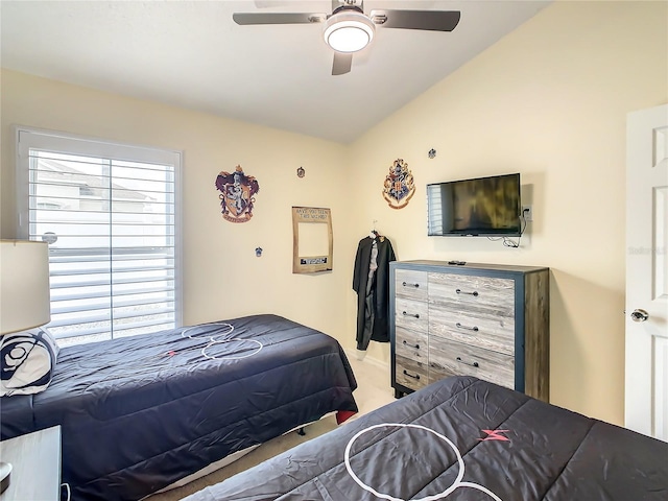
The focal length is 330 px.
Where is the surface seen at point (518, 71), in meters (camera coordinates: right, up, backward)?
(1.36, 1.32, -2.46)

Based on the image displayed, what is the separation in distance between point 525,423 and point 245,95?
9.17 feet

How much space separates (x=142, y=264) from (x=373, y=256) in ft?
6.86

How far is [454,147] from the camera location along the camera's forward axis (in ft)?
9.45

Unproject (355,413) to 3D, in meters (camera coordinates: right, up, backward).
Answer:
(0.16, -1.23, -2.50)

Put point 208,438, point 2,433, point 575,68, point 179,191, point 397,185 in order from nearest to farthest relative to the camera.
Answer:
point 2,433
point 208,438
point 575,68
point 179,191
point 397,185

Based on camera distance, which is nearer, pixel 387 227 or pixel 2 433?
pixel 2 433

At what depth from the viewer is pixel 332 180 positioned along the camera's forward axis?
379 cm

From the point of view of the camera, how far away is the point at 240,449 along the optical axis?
1.89 metres

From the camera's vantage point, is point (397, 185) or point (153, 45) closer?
point (153, 45)

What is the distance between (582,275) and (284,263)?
2.48 metres

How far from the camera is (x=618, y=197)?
2041 millimetres

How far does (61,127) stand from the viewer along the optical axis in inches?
89.0

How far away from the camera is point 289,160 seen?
3.43 meters

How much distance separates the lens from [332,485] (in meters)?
0.96

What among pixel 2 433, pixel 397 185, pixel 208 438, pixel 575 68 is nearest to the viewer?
pixel 2 433

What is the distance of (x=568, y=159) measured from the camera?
2.25m

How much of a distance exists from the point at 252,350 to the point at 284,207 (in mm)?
1640

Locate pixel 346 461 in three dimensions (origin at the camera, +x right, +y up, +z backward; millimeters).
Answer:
(38, -671, -1057)

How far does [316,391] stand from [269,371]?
40 cm

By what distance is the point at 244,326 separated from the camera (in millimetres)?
2740

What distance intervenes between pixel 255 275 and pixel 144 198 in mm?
1146

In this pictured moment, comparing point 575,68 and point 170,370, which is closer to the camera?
point 170,370
